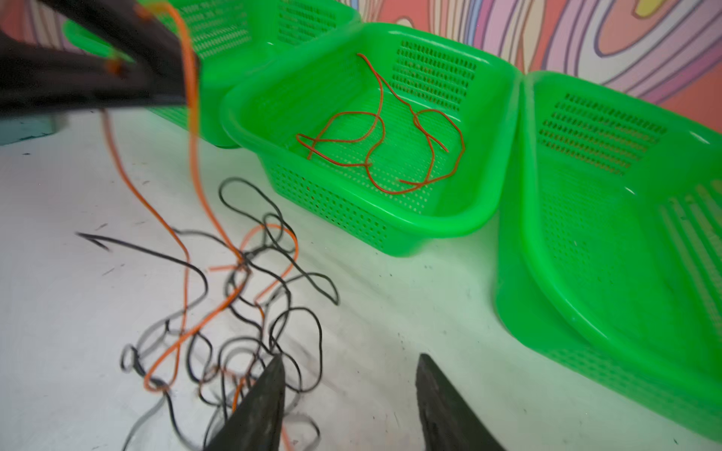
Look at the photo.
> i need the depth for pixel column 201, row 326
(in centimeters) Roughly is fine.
21
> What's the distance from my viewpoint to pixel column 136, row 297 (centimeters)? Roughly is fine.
22
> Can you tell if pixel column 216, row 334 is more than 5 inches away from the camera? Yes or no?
yes
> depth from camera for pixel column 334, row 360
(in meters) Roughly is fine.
0.21
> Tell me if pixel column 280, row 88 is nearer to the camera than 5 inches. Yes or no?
no
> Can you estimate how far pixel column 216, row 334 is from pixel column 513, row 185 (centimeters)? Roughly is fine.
28
